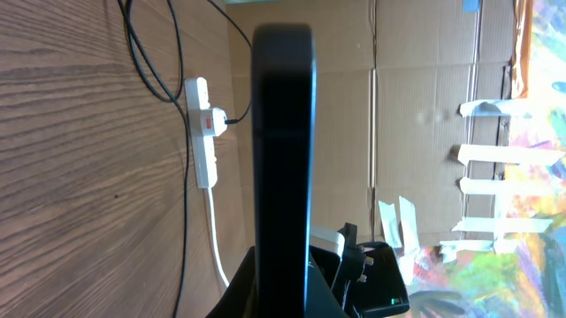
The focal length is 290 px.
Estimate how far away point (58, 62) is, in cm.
23.5
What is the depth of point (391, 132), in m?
0.93
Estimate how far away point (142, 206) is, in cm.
35.3
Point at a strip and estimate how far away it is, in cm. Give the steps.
Location: (472, 224)
Edge pixels: (456, 224), (547, 226)
Span in pixels = sqrt((547 - 456)^2 + (226 - 224)^2) = 91 px
True span: about 31.1 cm
Distance from the camera = focal length * true span / span in pixels = 290 * 31.1 / 91 = 99.1 cm
